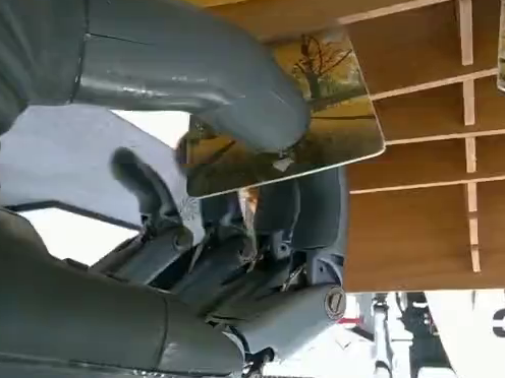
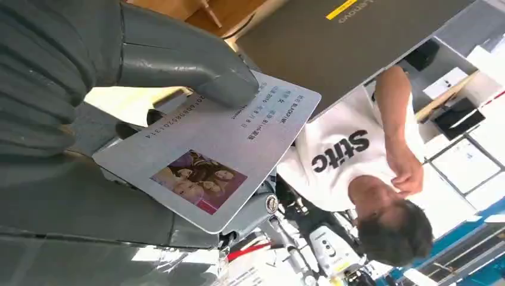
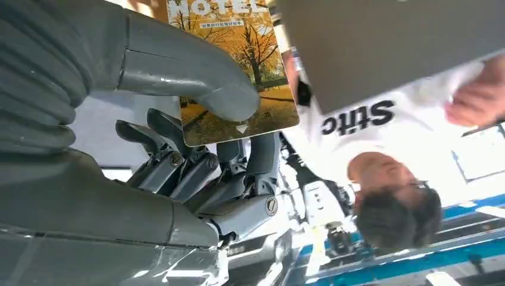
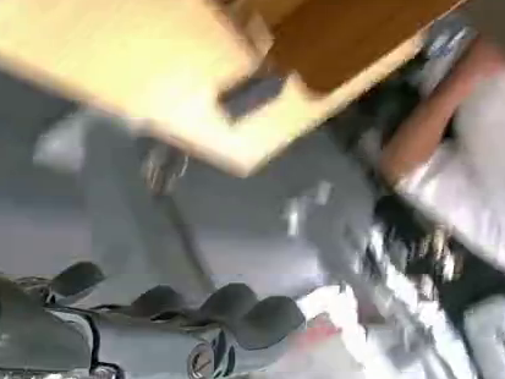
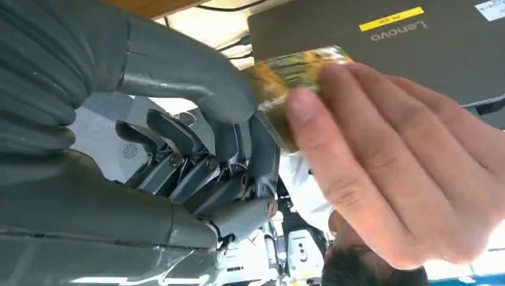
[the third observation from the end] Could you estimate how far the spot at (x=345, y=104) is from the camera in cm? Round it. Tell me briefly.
Maybe 34 cm.

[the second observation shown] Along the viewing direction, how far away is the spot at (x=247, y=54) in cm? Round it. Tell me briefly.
47 cm from the camera.

